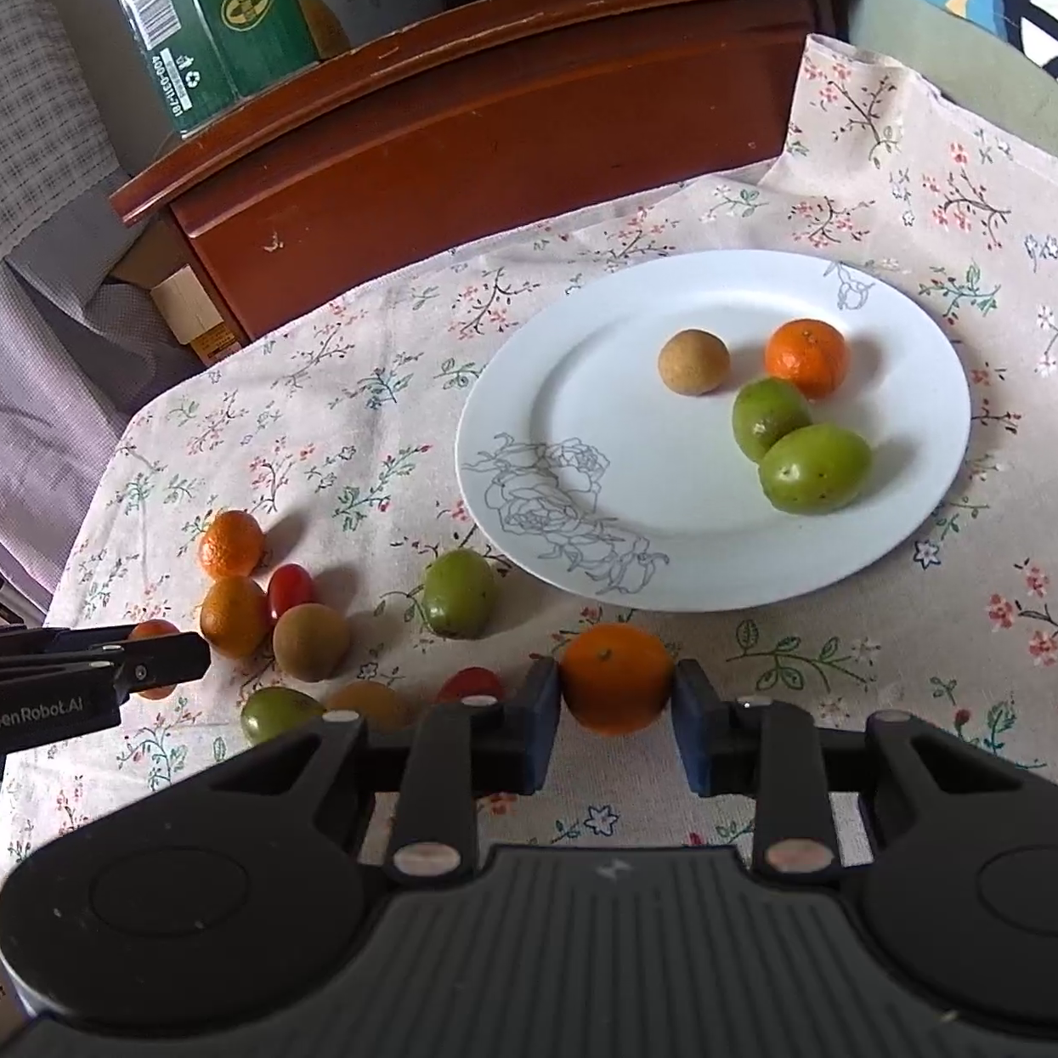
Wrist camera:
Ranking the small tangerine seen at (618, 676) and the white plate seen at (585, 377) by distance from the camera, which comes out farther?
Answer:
The white plate.
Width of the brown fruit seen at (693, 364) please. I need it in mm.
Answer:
29 millimetres.
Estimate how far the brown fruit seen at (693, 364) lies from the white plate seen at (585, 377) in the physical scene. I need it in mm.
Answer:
58 millimetres.
